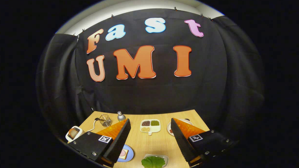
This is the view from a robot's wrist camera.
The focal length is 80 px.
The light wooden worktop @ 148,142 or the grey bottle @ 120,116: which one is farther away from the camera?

grey bottle

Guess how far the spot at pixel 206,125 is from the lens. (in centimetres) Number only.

40.9

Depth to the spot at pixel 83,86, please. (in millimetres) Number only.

873

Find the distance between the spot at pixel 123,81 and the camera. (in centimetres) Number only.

70.4

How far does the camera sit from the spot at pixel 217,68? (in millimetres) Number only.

533

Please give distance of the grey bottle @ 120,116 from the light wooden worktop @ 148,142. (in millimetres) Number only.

285

